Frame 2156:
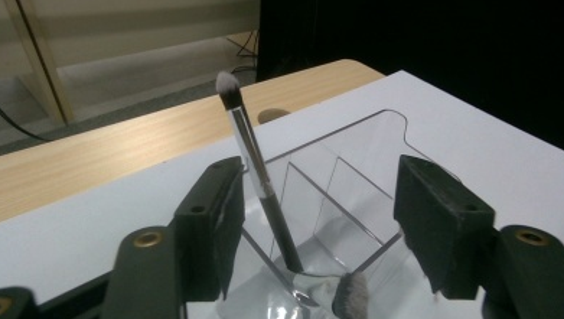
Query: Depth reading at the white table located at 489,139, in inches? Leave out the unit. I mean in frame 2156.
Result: 14.7
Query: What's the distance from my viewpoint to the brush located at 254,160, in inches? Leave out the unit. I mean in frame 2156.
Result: 4.6
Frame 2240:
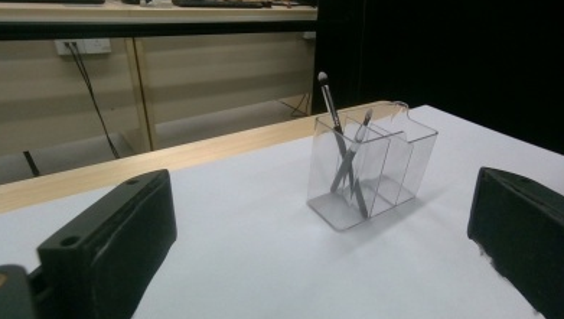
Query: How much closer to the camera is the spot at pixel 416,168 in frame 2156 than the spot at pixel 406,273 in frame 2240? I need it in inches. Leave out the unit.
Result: 7.0
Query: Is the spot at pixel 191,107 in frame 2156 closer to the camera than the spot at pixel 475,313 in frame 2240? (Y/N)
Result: N.
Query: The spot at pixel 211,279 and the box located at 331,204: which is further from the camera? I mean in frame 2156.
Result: box located at 331,204
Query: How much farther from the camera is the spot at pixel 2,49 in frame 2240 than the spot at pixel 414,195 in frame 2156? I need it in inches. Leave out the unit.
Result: 36.9
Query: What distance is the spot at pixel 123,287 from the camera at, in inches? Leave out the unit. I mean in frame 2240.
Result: 2.6
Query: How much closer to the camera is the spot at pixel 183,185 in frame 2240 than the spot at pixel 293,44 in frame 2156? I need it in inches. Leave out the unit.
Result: 38.9
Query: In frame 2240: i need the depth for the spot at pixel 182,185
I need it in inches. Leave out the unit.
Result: 14.3
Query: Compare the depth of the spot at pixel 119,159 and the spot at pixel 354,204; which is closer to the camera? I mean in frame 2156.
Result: spot at pixel 354,204
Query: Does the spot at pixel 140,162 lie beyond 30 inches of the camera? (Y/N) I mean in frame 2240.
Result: N.
